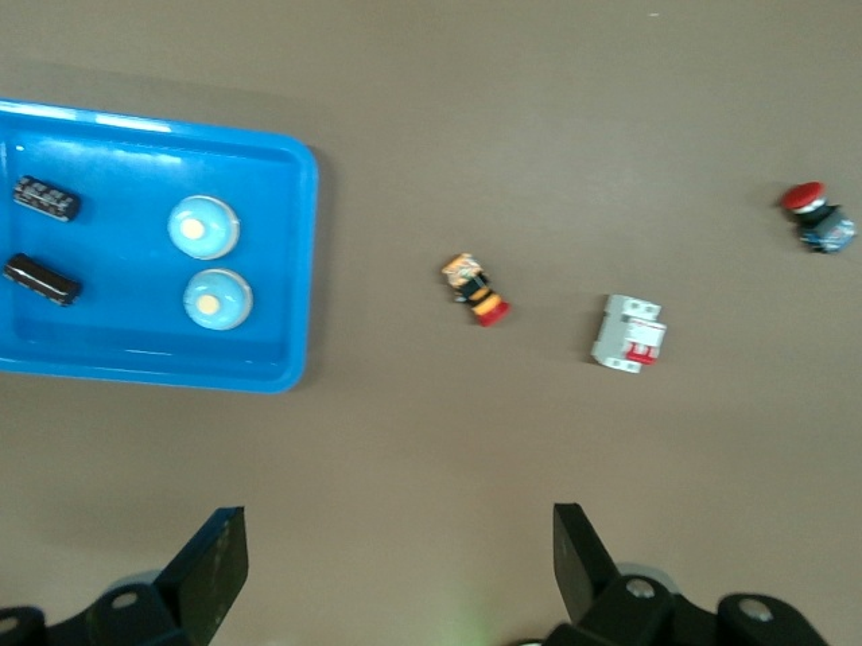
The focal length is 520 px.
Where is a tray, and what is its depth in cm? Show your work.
Pixel: (147, 370)
Edges: (141, 382), (162, 120)
Span in the image = sqrt((162 - 141)**2 + (382 - 120)**2) = 263 px
True span ~ 26.2 cm
Distance = focal length * true span / span in the image = 520 * 26.2 / 263 = 51.8 cm
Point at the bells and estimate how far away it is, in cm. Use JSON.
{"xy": [202, 228], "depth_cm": 49.9}
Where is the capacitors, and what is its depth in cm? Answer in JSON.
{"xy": [45, 197], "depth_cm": 49.8}
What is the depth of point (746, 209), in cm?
57.6
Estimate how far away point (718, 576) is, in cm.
67.4
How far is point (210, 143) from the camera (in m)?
0.500
